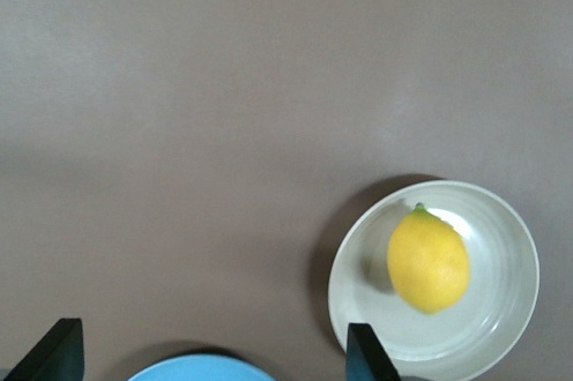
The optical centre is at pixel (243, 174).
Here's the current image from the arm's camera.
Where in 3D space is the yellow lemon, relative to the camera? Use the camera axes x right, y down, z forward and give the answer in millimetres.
(149, 69, 359)
